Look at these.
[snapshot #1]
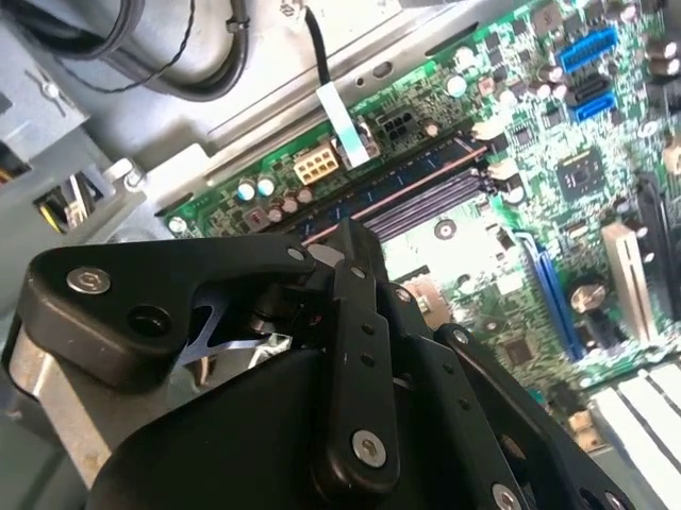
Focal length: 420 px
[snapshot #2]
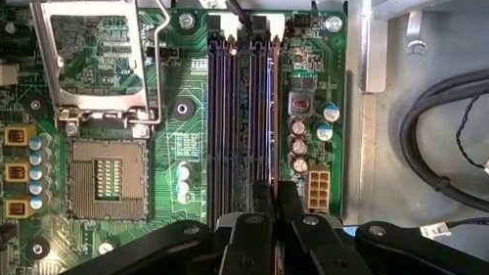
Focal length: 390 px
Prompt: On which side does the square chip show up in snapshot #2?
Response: Left.

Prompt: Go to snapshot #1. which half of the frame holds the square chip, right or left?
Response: Right.

